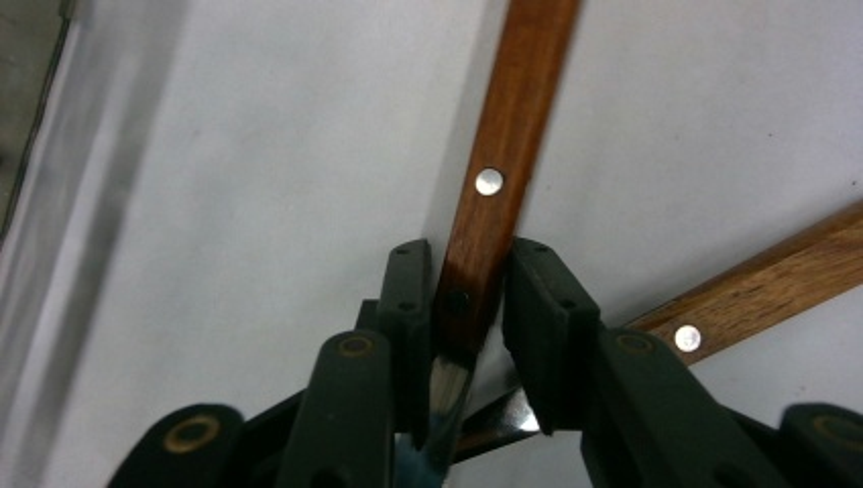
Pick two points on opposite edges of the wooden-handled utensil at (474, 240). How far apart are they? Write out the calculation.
True size: about 1.2 cm
Edge pixels: (450, 234), (507, 249)
Size in the image = sqrt((507 - 450)^2 + (249 - 234)^2) = 59 px
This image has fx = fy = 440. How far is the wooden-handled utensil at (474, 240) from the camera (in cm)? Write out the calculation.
Distance from the camera = focal length * true size / size in the image = 440 * 1.2 / 59 = 8.9 cm
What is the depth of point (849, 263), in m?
0.098
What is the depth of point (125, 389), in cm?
11.2
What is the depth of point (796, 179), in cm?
10.7
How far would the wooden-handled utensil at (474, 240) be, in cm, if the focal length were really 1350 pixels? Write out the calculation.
Distance from the camera = focal length * true size / size in the image = 1350 * 1.2 / 59 = 27.5 cm
